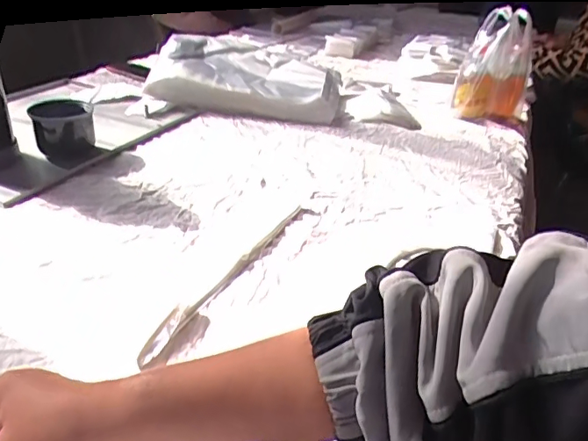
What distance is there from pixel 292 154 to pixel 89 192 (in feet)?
1.062

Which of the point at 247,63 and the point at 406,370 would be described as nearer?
the point at 406,370

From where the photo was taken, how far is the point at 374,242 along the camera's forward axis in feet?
2.230

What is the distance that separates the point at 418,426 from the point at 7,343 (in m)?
0.369

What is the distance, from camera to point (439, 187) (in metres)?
0.759

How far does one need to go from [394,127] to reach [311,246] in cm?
43.3

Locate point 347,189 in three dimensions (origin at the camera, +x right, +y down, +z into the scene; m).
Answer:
(0.078, -0.046, 0.750)

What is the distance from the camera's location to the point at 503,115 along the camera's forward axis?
1.138 metres

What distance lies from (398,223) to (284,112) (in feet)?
1.310

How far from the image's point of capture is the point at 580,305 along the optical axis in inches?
8.69

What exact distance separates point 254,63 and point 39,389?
0.946 m

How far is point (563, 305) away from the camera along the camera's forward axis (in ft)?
0.750

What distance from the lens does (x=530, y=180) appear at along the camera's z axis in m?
0.921

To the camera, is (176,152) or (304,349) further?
(176,152)

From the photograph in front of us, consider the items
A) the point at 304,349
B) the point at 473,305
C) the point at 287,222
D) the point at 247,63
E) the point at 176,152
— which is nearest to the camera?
the point at 473,305

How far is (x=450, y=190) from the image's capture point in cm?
76.5

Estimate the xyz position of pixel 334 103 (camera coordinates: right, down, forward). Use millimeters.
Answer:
(83, -238, 1036)

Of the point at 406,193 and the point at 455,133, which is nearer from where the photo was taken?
the point at 406,193

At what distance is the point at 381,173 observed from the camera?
31.39 inches

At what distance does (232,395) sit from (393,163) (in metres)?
0.603

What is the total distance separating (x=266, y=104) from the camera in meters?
1.000

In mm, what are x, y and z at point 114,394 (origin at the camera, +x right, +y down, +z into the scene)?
(-106, 103, 302)

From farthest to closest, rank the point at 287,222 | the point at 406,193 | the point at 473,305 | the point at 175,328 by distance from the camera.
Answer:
the point at 406,193 > the point at 287,222 > the point at 175,328 > the point at 473,305
